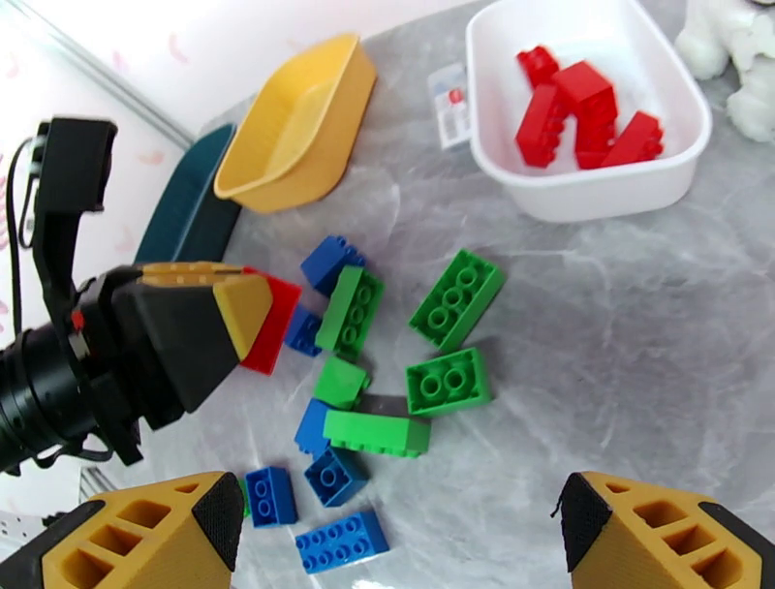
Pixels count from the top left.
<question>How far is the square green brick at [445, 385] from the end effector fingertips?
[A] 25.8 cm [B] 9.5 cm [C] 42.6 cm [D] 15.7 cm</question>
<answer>D</answer>
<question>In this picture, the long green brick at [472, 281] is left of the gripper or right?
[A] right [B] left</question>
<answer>A</answer>
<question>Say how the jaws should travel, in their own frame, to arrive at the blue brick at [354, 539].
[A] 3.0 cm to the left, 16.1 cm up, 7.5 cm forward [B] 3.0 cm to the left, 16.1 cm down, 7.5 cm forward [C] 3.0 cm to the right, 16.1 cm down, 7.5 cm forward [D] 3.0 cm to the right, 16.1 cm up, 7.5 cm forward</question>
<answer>B</answer>
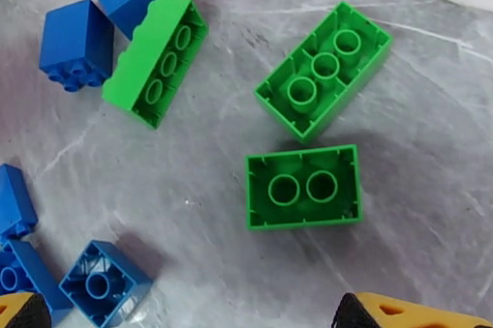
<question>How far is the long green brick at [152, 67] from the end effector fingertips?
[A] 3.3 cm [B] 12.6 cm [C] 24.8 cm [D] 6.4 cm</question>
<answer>B</answer>
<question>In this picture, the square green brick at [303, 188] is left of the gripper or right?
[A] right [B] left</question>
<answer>A</answer>
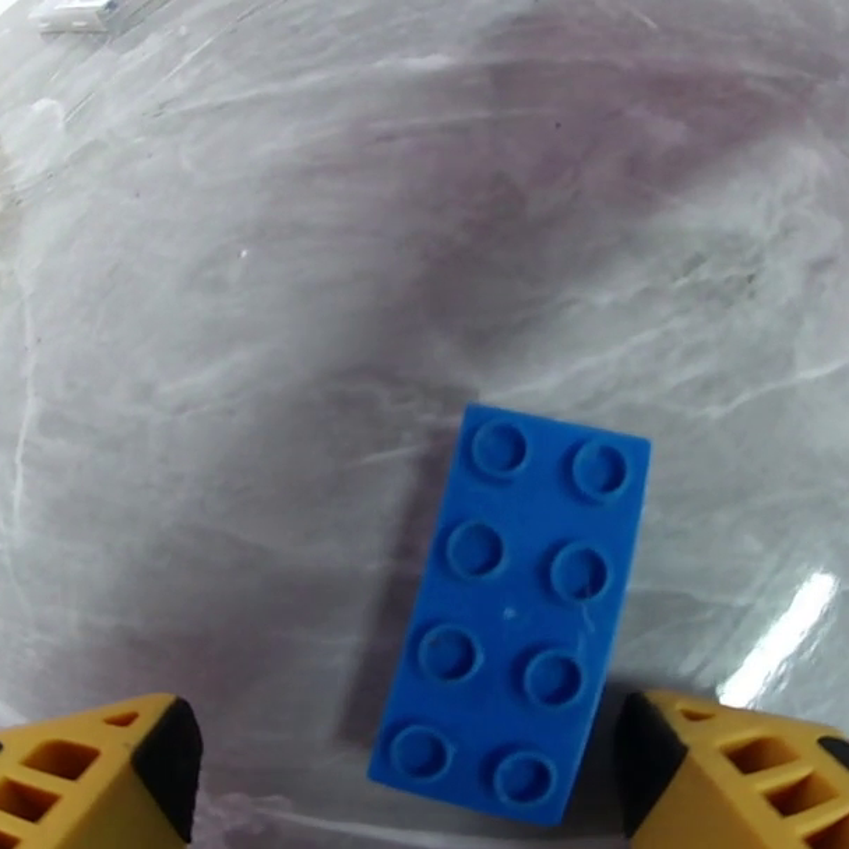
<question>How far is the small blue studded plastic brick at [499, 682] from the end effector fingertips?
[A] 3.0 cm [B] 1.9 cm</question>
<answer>B</answer>
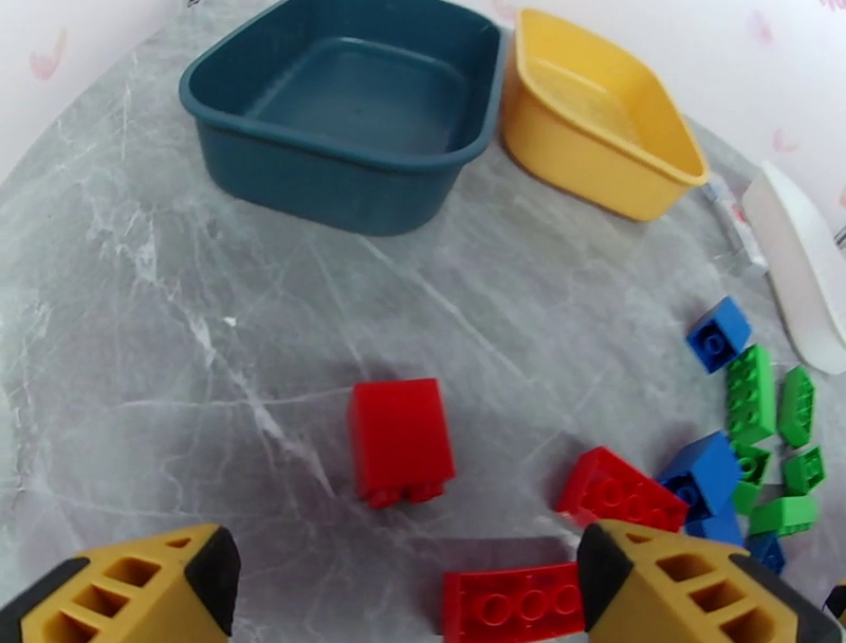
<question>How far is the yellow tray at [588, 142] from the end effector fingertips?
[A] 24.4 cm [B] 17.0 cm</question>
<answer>A</answer>
